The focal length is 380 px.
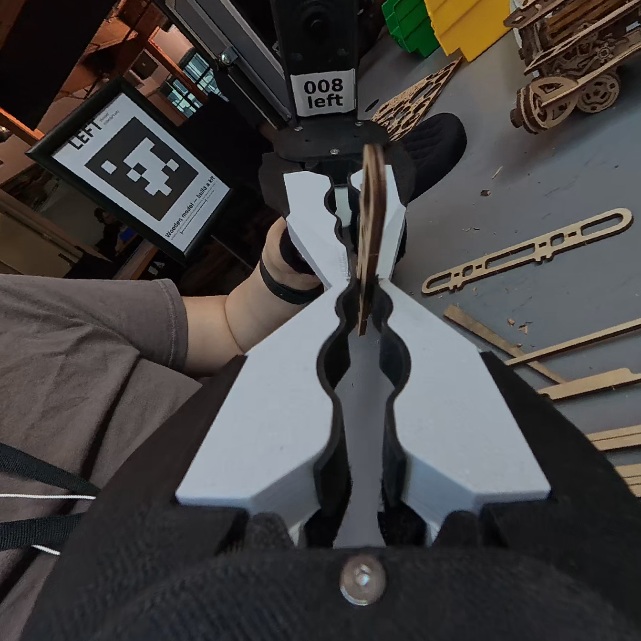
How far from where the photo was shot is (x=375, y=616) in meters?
0.05

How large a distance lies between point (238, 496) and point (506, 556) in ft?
0.14

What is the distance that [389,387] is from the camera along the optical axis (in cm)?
24.2

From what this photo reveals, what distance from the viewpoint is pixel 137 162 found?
2.677 feet

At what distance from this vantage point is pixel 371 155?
4.39 inches

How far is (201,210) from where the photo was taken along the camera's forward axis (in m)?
0.89

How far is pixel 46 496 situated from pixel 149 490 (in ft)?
0.89

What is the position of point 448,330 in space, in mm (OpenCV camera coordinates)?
(35, 3, 100)

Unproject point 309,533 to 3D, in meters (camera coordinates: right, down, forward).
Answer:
(-0.003, 0.110, 0.204)

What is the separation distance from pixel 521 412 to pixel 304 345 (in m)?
0.05

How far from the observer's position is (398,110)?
567mm

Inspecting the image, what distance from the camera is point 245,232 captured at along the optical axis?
8.276 feet

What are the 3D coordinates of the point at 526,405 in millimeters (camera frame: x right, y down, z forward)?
(44, 18, 76)

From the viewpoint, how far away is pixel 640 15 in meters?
0.20

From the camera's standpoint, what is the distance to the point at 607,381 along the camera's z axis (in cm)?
13.9

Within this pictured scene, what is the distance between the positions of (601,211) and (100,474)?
0.38 m
